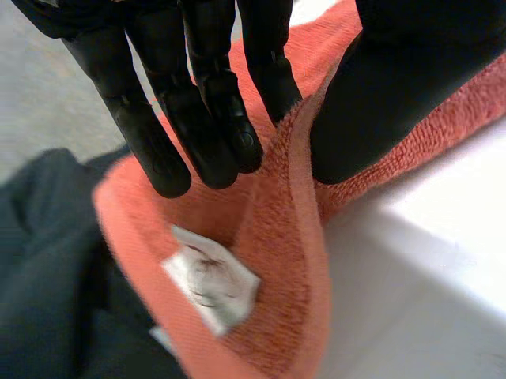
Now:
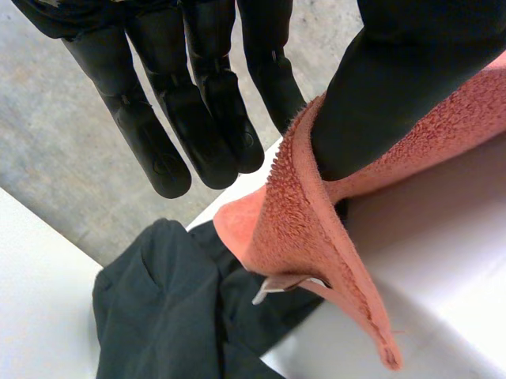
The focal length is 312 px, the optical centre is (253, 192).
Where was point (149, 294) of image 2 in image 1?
[12, 244]
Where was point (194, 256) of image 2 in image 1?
[81, 191]
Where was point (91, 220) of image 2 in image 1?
out of view
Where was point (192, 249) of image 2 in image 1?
[79, 183]
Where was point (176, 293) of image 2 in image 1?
[42, 239]
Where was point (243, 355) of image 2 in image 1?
[125, 328]
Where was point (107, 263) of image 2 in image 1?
out of view
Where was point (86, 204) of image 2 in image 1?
out of view
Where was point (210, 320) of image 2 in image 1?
[78, 277]
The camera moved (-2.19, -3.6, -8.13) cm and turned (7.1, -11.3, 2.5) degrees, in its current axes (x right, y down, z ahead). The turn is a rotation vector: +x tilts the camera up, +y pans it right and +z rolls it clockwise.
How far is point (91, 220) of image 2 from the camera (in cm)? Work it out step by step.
In image 1: out of view, so can't triangulate
Depth ≈ 62.4 cm
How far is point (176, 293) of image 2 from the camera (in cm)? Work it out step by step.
In image 1: (42, 239)
Lens distortion: small
With the camera's turn undone = (42, 239) rotated by (-7.1, 11.3, -2.5) degrees = (121, 280)
Shift in x = 121 − 176 = -55 px
Pixels from centre = 121 − 253 = -132 px
Depth = (focal length × move right − pixels from centre × move ahead) ÷ shift = (312 × (-2.19) − (-132) × (-8.13)) ÷ (-55) = (-683.28 − 1073.16) ÷ (-55) = -1756.44 ÷ (-55) = 31.9 cm
